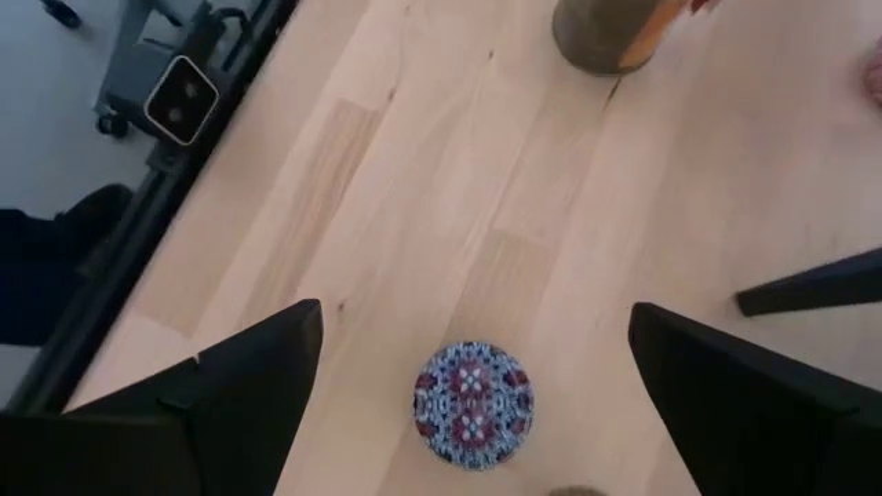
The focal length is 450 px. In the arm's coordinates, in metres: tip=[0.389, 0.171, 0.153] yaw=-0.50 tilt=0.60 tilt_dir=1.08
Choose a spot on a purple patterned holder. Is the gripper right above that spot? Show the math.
Purple patterned holder: at (473, 400)
Going straight down, the gripper lands at: (461, 341)
Gap right in the picture ≈ 0.006 m
Gap up in the picture ≈ -0.029 m
Picture right, in the arm's axes = (cos(yaw), sin(yaw)) = (cos(-0.50), sin(-0.50)) = (0.878, -0.479)
Picture up, in the arm's axes = (-sin(yaw), cos(yaw)) = (0.479, 0.878)
Move = gap right · picture right + gap up · picture up = 0.006 · (0.878, -0.479) + (-0.029) · (0.479, 0.878) = (-0.009, -0.028) m
Target = tip + move = (0.389, 0.171) + (-0.009, -0.028) = (0.380, 0.143) m
Length of the move = √((-0.009)² + (-0.028)²) = 0.029 m
Lined up (within 0.02 m)? 0.029 ≥ 0.02, so no
